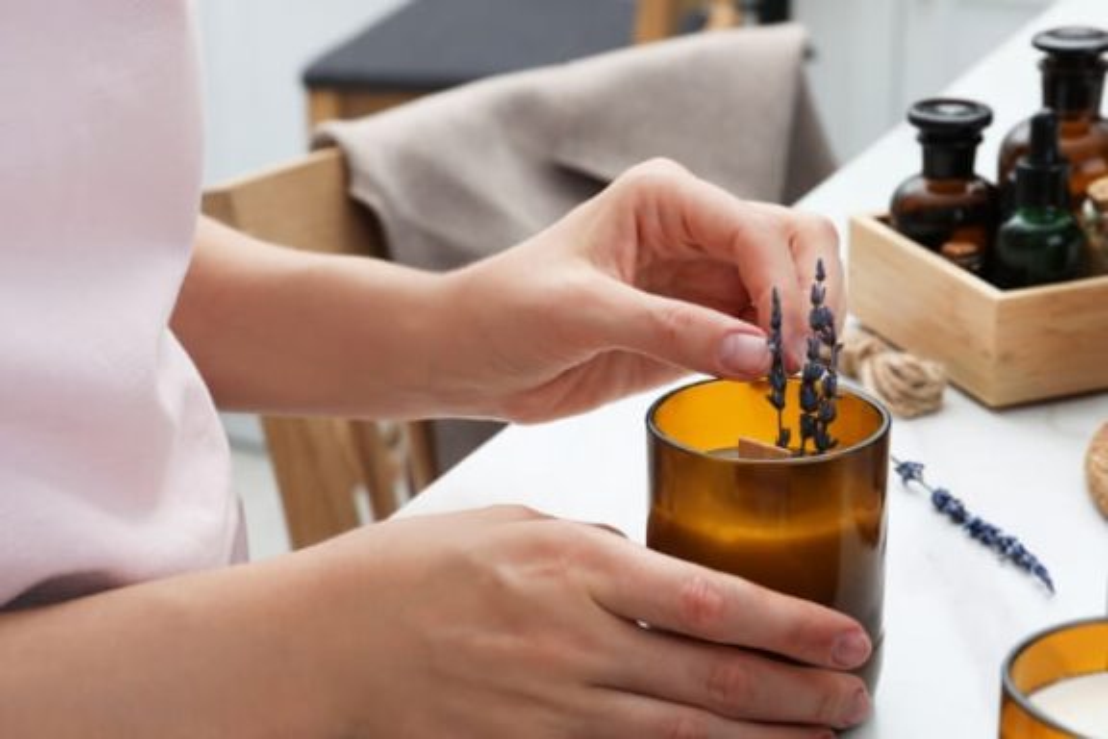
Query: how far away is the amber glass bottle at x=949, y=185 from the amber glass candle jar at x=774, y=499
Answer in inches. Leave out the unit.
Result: 15
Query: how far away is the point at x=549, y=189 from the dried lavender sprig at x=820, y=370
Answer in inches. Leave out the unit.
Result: 28
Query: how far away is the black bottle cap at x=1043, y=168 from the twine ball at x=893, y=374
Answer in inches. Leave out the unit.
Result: 5
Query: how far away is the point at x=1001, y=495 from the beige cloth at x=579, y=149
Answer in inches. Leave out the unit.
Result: 22
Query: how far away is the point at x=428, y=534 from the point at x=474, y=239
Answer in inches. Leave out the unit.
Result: 24
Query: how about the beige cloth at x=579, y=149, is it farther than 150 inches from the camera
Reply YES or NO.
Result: NO
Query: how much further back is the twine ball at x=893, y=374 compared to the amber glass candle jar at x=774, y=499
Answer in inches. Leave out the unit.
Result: 11
